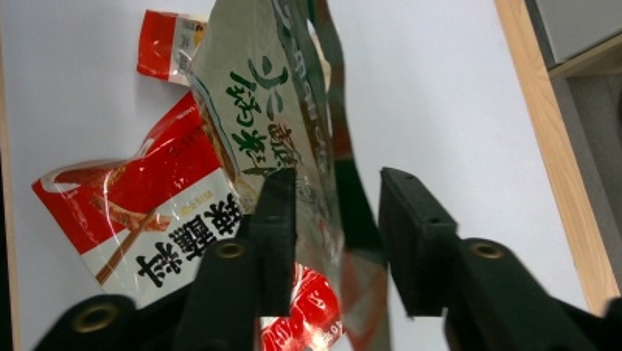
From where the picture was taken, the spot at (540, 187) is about three hundred seventy-eight millimetres away.
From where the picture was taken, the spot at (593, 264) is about four hundred six millimetres away.
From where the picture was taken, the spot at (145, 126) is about two hundred fifty-seven millimetres away.
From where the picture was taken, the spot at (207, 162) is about two hundred forty-nine millimetres away.
